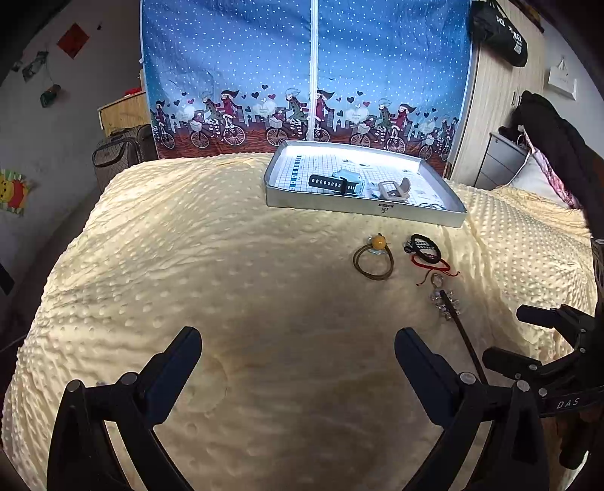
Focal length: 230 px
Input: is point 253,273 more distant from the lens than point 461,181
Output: nope
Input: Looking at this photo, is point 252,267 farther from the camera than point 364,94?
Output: nope
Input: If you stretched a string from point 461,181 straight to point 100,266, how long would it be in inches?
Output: 63.6
